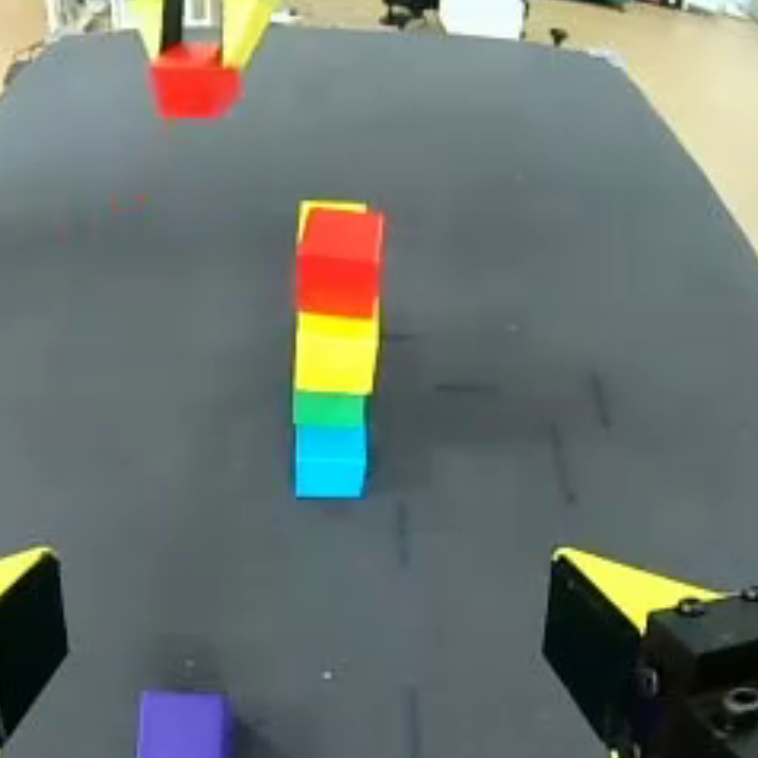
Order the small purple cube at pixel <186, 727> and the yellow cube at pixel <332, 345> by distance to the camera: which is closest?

The small purple cube.

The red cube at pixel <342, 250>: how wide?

Roughly 3.0cm.

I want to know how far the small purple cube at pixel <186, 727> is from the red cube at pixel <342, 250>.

Roughly 18.0cm.

